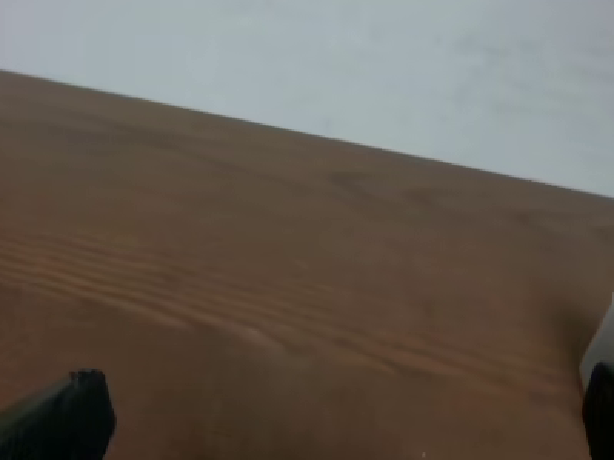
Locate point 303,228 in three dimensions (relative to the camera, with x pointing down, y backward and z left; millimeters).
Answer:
(-2, -445, 2)

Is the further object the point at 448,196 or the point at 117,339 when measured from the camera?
the point at 448,196

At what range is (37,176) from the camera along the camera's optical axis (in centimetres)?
45.5

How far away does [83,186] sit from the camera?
45.2 centimetres

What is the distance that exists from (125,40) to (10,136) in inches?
6.97

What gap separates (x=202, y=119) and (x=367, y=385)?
0.41 meters

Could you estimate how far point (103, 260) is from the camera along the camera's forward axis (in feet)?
1.23

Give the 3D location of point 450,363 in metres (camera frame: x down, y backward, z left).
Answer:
(0.090, -0.333, -0.096)

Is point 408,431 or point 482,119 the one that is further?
point 482,119

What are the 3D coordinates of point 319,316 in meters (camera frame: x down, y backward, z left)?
(0.060, -0.355, -0.009)

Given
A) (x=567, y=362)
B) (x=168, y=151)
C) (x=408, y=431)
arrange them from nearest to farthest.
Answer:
1. (x=408, y=431)
2. (x=567, y=362)
3. (x=168, y=151)

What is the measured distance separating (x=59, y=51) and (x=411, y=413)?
589 mm

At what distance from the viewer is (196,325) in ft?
1.09

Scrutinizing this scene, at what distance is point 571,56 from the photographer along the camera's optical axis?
0.51 meters

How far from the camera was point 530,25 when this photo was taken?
0.51 metres

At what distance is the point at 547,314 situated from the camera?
38.9cm

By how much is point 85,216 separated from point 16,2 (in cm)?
35.4

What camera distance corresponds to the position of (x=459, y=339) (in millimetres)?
354

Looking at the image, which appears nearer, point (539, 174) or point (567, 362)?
point (567, 362)

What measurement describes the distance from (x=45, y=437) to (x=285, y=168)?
1.529 ft

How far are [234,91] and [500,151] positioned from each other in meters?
0.33

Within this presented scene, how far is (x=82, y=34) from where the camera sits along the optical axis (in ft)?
1.98

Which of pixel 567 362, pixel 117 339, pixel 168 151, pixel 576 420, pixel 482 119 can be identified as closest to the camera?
pixel 576 420
